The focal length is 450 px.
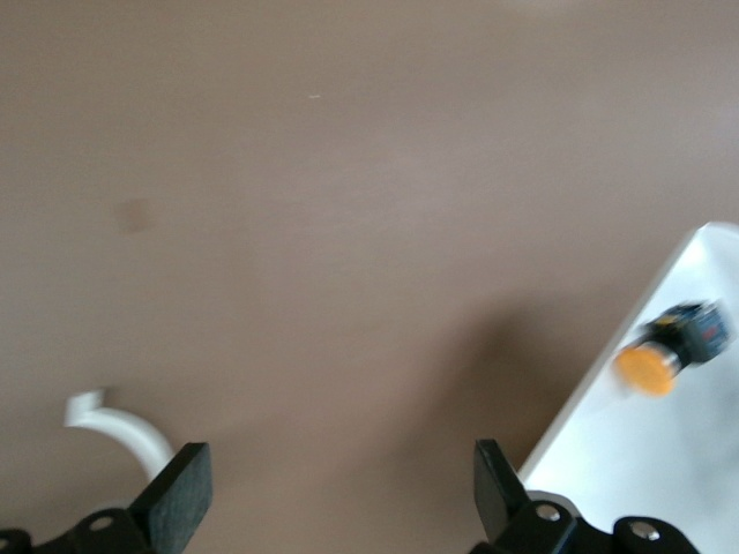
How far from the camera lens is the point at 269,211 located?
45.5cm

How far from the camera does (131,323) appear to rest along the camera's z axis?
420 mm

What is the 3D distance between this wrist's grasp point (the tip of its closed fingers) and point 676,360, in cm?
26.2

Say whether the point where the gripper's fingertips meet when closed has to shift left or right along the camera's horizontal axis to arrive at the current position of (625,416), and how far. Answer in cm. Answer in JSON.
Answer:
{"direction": "right", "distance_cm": 19.8}

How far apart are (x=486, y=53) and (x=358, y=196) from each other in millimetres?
235

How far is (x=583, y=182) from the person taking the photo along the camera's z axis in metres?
0.558

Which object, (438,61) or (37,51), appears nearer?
(37,51)

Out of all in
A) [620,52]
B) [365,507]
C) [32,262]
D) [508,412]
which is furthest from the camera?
[620,52]

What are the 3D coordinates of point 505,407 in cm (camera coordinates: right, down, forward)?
(15.6, 14.9, 52.8)

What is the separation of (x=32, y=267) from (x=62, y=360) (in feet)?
0.290

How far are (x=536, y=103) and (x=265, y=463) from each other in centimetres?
51.4

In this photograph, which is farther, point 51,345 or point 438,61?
point 438,61

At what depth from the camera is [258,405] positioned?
1.482 feet

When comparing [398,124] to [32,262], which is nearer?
[32,262]

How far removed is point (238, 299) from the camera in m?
0.447

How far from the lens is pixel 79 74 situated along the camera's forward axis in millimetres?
408

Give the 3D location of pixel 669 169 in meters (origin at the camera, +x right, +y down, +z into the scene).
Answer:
(0.399, -0.152, 0.598)

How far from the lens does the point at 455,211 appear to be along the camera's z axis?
51.1cm

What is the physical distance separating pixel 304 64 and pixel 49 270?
1.039 feet

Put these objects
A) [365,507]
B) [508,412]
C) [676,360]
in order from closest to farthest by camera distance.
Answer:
1. [676,360]
2. [365,507]
3. [508,412]

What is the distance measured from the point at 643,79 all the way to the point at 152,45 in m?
0.592

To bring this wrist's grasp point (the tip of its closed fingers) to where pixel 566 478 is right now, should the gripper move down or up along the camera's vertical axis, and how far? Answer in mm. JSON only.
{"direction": "down", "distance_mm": 78}

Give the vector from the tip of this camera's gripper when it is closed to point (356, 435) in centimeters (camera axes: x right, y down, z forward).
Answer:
(-0.8, 10.3, 31.5)

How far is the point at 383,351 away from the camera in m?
0.488

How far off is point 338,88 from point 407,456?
40.7 cm

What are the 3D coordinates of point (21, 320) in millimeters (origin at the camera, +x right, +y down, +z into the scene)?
(-314, 34, 396)

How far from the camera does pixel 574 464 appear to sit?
12.54 inches
